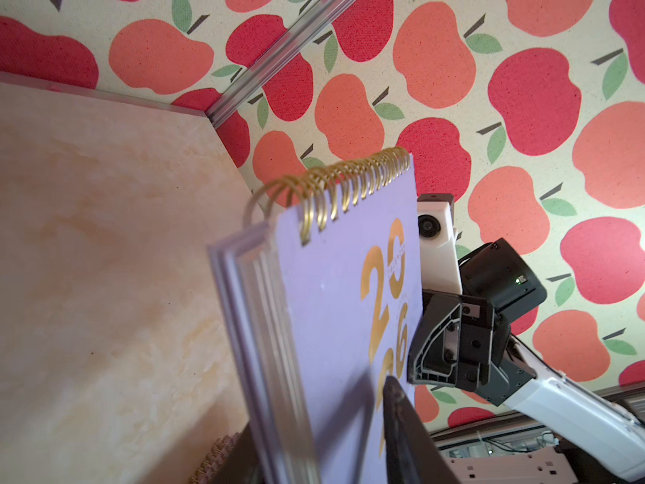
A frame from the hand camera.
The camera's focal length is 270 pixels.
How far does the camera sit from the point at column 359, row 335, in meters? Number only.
0.089

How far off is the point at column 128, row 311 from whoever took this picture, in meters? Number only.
0.312

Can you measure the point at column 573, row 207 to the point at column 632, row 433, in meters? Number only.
0.410

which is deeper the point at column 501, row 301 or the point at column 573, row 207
point at column 573, row 207

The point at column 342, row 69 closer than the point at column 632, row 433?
No

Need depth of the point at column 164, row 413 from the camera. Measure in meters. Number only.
0.299

